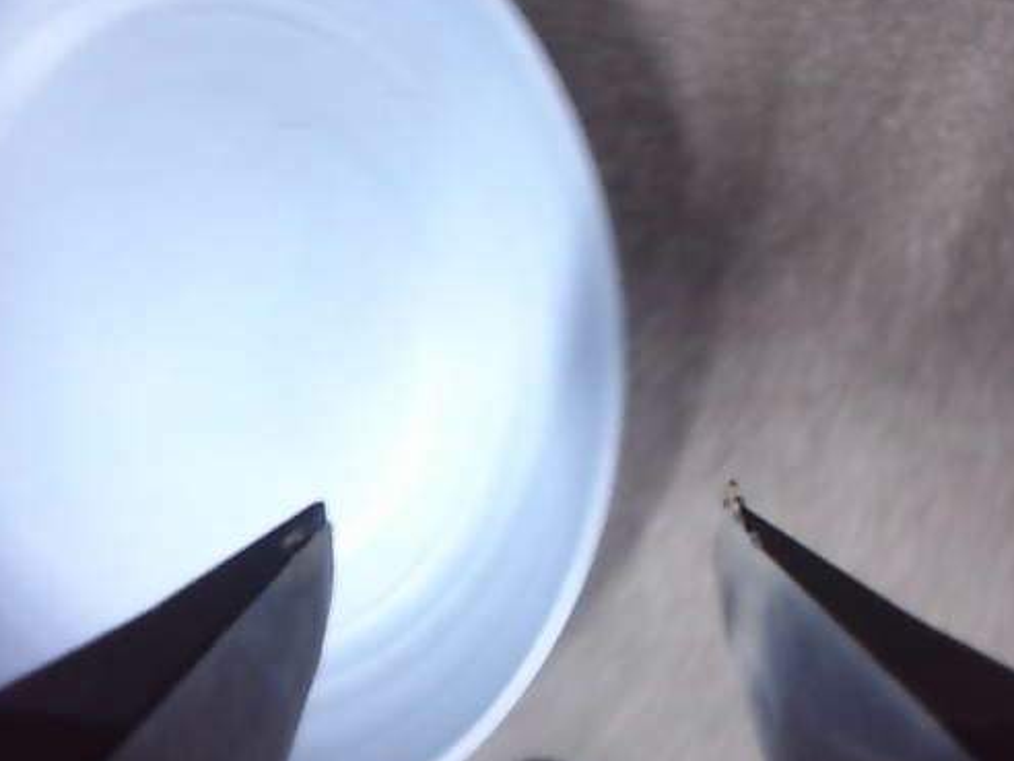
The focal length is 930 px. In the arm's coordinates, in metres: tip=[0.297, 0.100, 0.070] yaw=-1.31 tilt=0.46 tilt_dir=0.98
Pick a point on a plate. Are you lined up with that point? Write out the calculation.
Plate: pixel (231, 227)
Going straight down, the gripper lands at: (602, 511)
Gap right in the picture: about -0.086 m
Gap up in the picture: about 0.052 m
Picture right, in the arm's axes = (cos(yaw), sin(yaw)) = (cos(-1.31), sin(-1.31)) = (0.258, -0.966)
Picture up, in the arm's axes = (-sin(yaw), cos(yaw)) = (0.966, 0.258)
Move = gap right * picture right + gap up * picture up = -0.086 * (0.258, -0.966) + 0.052 * (0.966, 0.258) = (0.028, 0.096) m
New position = tip + move = (0.297, 0.100) + (0.028, 0.096) = (0.325, 0.196) m
Distance to move = sqrt(0.028^2 + 0.096^2) = 0.100 m
Lined up (within 0.02 m)? 0.100 >= 0.02, so no
